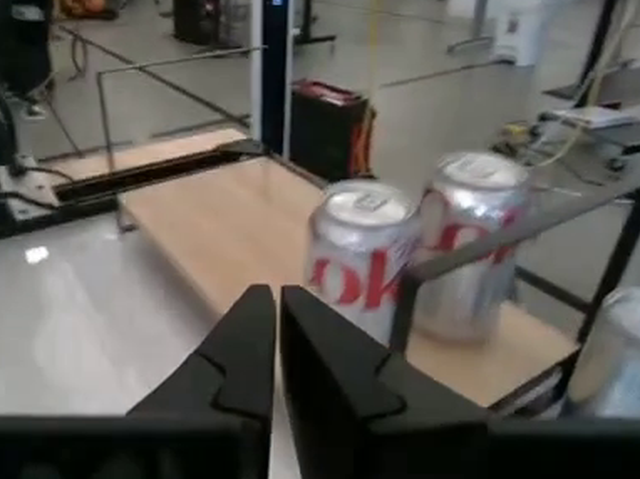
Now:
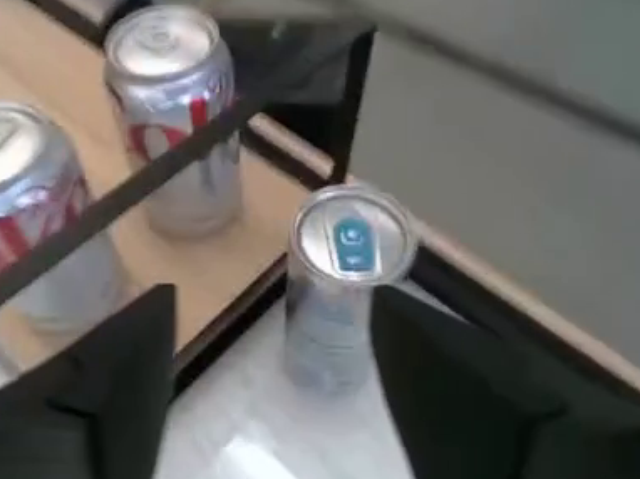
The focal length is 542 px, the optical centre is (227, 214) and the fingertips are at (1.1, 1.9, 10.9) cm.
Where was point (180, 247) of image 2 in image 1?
[440, 350]
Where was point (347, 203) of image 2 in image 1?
out of view
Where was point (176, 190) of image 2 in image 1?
[446, 294]
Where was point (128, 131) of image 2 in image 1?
[440, 230]
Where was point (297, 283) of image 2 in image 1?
[602, 368]
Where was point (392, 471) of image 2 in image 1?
out of view
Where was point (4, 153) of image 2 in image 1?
[382, 210]
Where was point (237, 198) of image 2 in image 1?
[492, 323]
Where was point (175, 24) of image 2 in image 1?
[488, 162]
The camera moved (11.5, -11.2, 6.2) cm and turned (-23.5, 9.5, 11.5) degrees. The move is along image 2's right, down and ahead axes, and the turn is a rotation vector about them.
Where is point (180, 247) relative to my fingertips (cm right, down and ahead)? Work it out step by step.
Match in image 1: (440, 350)
Lens distortion: small
Without the rotation = (440, 350) rotated by (23.5, -9.5, -11.5) degrees = (340, 90)
Parallax in x = 340 - 180 = 160 px
Pixels from centre = 340 - 227 = 113 px
Depth = (focal length * move right - pixels from centre * move ahead) / parallax = (542 * 11.5 - 113 * 6.2) / 160 = (6233 - 700.6) / 160 = 5532.4 / 160 = 34.6 cm
Right of the camera = (x - centre x) * depth / focal length = (180 - 227) * 34.6 / 542 = -3.0 cm
Down from the camera = (y - centre y) * depth / focal length = (247 - 214) * 34.6 / 542 = 2.1 cm
From the fingertips = (right, down, depth) - fingertips = (-3.0, 2.1, 34.6) - (1.1, 1.9, 10.9) = (-4.1, 0.2, 23.7) cm
If I closed now, would that point be between the fingertips? no
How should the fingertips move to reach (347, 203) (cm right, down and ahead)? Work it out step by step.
Match in image 1: out of view, so can't triangulate
Estimated depth ~ 23.9 cm
Right of the camera = (x - centre x) * depth / focal length = (347 - 227) * 23.9 / 542 = 5.3 cm
Down from the camera = (y - centre y) * depth / focal length = (203 - 214) * 23.9 / 542 = -0.5 cm
From the fingertips = (right, down, depth) - fingertips = (5.3, -0.5, 23.9) - (1.1, 1.9, 10.9) = (4.2, -2.4, 13.0) cm
If I closed now, would that point be between the fingertips? no
